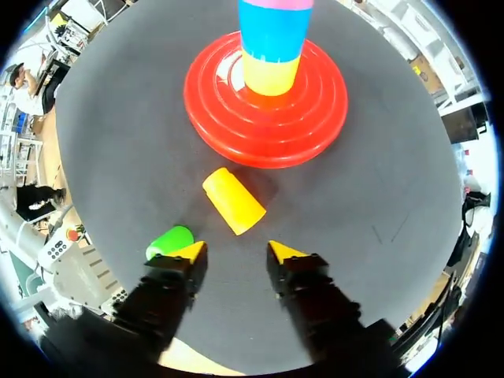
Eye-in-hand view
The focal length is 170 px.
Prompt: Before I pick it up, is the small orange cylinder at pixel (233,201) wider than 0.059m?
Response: No.

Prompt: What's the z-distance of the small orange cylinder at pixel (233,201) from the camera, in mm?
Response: 131mm.

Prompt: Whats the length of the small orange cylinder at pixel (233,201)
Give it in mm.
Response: 53mm.

